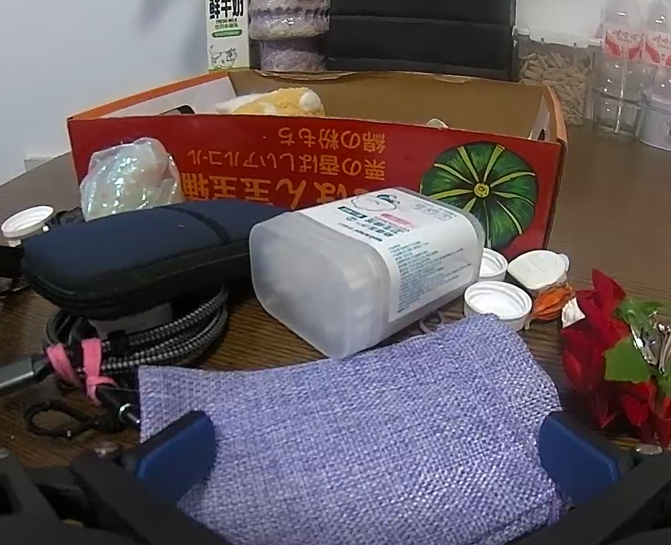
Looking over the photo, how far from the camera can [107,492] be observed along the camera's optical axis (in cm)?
7.1

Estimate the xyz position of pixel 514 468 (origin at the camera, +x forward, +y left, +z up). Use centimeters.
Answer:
(13.0, -5.1, -5.6)

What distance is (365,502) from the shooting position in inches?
4.99

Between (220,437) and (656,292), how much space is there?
0.757 feet

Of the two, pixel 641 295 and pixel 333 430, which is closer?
pixel 333 430

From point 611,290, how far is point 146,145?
0.24 meters

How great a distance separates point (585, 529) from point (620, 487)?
0.049 ft

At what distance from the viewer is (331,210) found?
215 millimetres

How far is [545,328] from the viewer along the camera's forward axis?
20.7 cm

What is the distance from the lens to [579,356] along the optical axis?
15.4cm

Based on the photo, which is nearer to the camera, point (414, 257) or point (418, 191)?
point (414, 257)

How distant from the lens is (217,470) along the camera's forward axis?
0.13 metres

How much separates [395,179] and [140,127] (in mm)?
166

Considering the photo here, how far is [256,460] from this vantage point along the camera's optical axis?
139 millimetres

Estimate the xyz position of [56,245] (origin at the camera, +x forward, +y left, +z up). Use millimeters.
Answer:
(180, 113, 12)

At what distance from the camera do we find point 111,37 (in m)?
0.94

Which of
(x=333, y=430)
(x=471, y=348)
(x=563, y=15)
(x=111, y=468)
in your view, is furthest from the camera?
(x=563, y=15)

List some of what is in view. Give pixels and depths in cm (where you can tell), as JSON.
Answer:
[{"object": "clear plastic box", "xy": [370, 268]}, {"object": "purple cloth bag", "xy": [370, 422], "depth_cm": 15.2}, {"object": "red flower", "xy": [622, 362], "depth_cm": 13.0}, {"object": "red cardboard box", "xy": [309, 167], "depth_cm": 26.8}]
